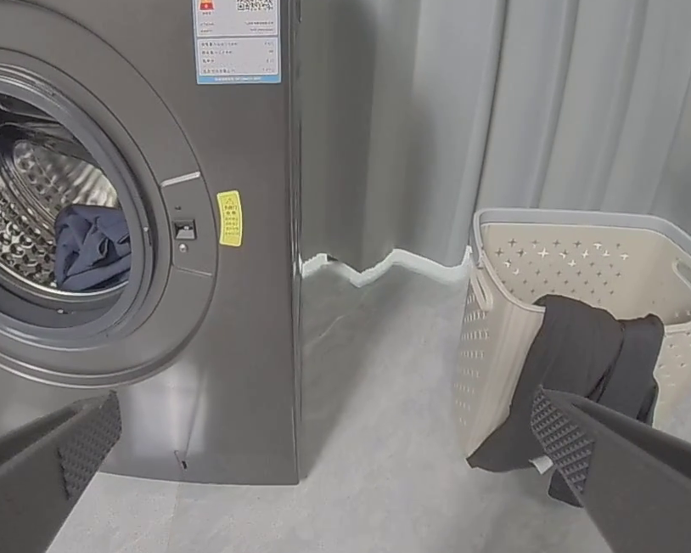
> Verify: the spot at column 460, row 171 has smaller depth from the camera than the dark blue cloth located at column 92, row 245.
no
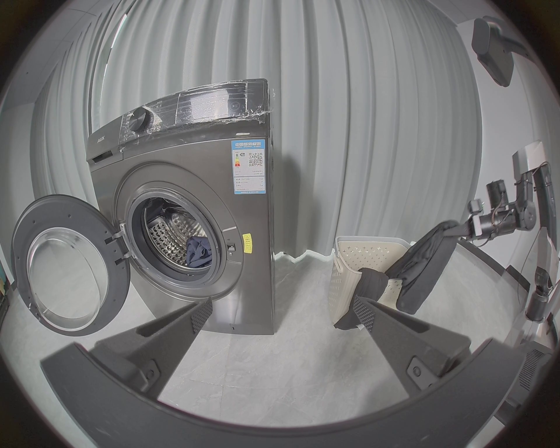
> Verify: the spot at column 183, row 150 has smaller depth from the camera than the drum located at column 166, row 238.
yes
